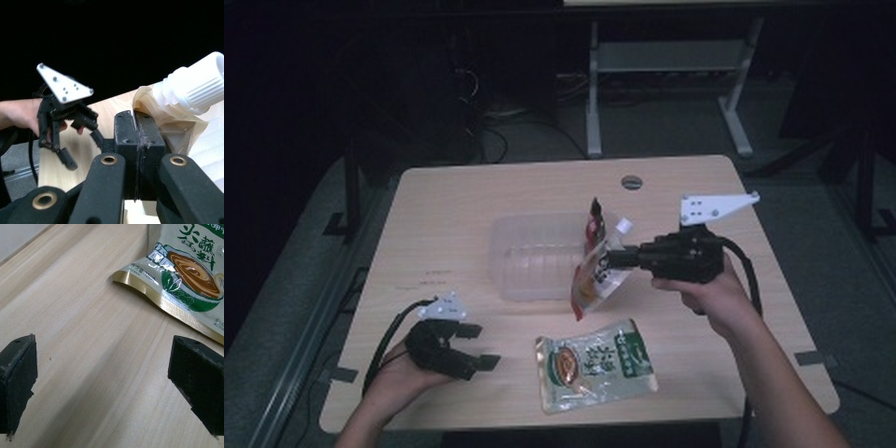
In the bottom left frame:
Find the distance between the green pouch located at (196, 275) and the camera. (Unit: mm) -> 184 mm.
What is the depth value of the point at (99, 416)? (Unit: mm) -> 129 mm.
Find the real distance, not the image one, between the point at (71, 325) and the green pouch located at (196, 275). (Unit: mm) -> 116 mm.
At what distance from the camera does the point at (39, 233) appear? (Unit: mm) -> 173 mm.
Which is nearer in depth, the point at (48, 258) or the point at (223, 388)? -> The point at (223, 388).
